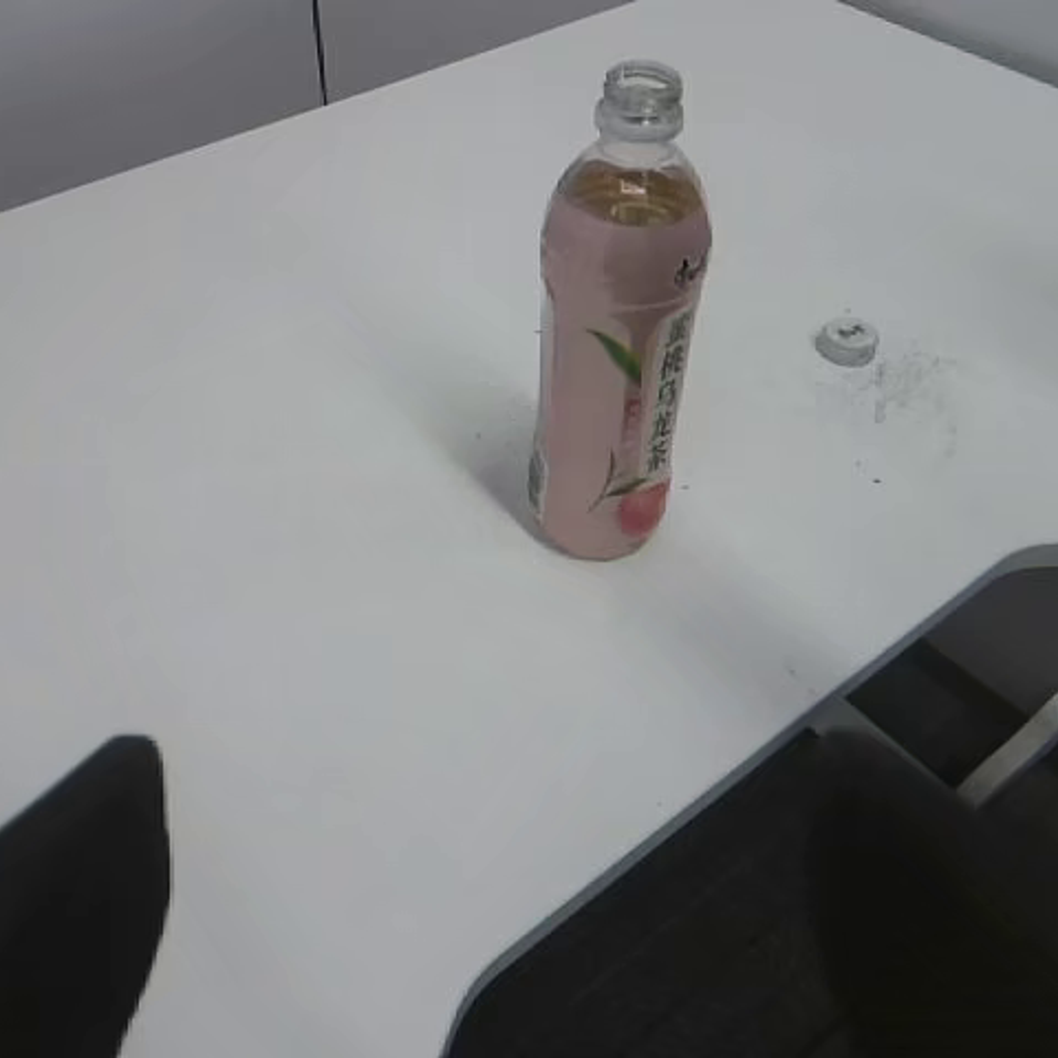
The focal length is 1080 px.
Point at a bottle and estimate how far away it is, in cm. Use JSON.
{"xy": [627, 232], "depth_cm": 29.9}
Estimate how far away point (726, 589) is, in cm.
37.6
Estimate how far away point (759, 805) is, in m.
1.021
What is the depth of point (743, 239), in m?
0.536
